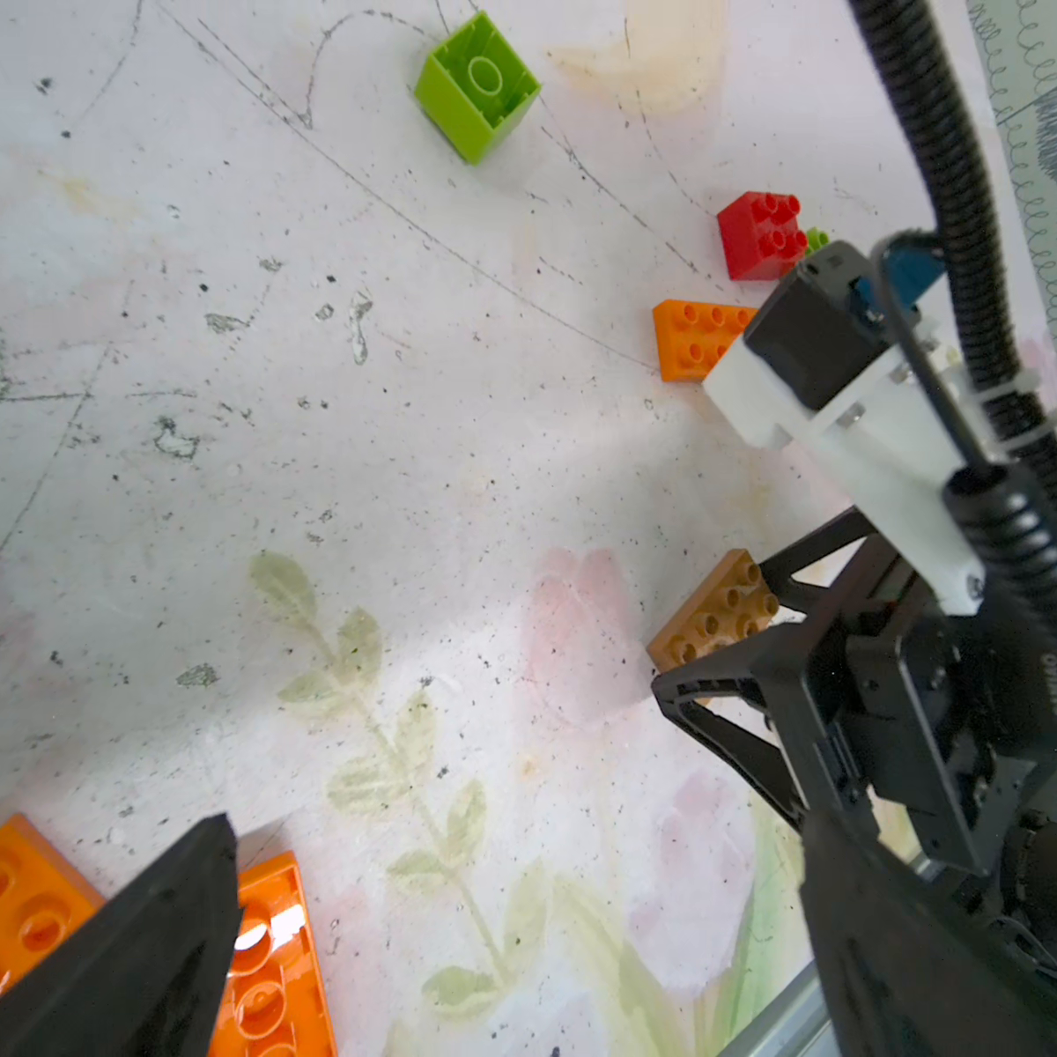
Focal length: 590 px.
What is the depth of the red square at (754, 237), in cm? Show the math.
Real span ≈ 3.7 cm
Opposite edges: (722, 243), (802, 229)
Span in the image = √((802 - 722)² + (243 - 229)²) = 81 px
Distance from the camera = focal length × real span / span in the image = 590 × 3.7 / 81 = 27.0 cm
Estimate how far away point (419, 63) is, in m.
0.23
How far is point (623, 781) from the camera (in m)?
0.23
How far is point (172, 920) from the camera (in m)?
0.08
